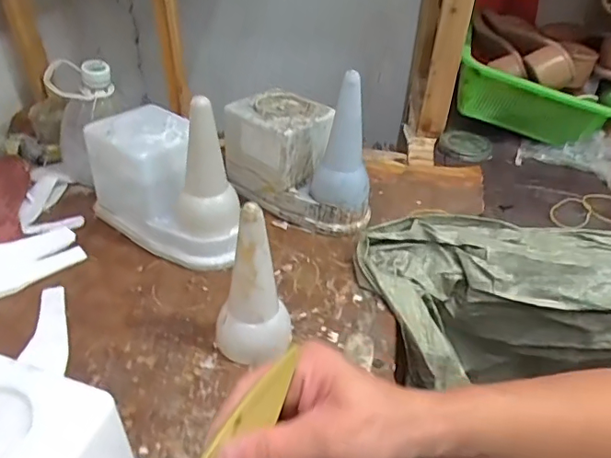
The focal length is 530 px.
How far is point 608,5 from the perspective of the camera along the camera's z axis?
954mm

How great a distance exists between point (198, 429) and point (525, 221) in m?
0.48

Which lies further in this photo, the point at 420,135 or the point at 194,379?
the point at 420,135

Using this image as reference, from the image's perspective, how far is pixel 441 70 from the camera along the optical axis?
79.7cm

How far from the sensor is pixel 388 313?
1.732ft

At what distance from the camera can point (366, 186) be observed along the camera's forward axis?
620 mm

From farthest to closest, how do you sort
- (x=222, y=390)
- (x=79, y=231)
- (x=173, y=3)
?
(x=173, y=3), (x=79, y=231), (x=222, y=390)

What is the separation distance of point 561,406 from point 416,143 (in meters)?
0.56

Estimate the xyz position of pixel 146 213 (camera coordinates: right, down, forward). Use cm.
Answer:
(-17.7, -1.7, 58.6)

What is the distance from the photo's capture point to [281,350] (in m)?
0.47

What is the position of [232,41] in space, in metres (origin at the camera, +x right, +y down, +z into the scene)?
(-0.207, -0.529, 1.486)

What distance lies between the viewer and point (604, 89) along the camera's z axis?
852 mm

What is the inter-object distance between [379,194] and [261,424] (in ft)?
1.56

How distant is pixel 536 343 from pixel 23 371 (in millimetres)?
542

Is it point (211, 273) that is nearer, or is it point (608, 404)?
point (608, 404)

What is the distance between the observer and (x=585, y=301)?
57.2 cm

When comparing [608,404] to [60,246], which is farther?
[60,246]

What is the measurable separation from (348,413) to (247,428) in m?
0.05

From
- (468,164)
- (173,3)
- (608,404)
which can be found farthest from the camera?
(468,164)

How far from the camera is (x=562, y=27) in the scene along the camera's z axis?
1.02 metres

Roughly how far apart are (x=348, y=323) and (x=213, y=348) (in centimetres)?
13.2

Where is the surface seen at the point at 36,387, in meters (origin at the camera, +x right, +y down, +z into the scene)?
(-0.159, 0.094, 0.310)

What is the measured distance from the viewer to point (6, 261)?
22.08 inches
